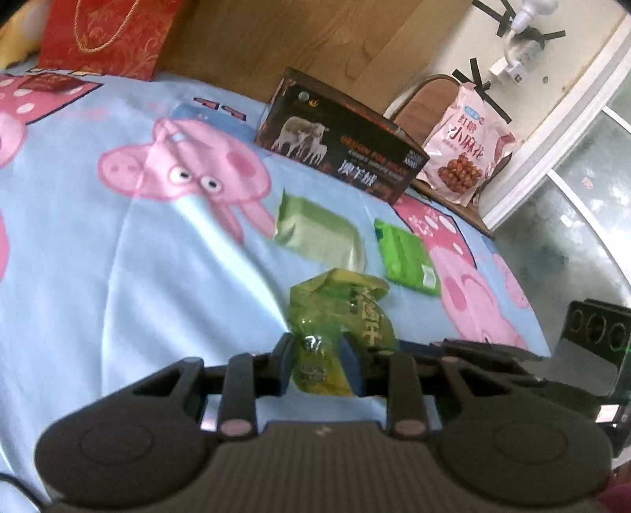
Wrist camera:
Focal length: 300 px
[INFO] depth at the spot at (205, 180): 217 millimetres
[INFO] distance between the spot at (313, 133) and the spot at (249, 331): 232 millimetres
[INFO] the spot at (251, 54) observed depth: 382 millimetres
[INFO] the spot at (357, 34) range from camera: 378 millimetres
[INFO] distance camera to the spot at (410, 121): 532 millimetres
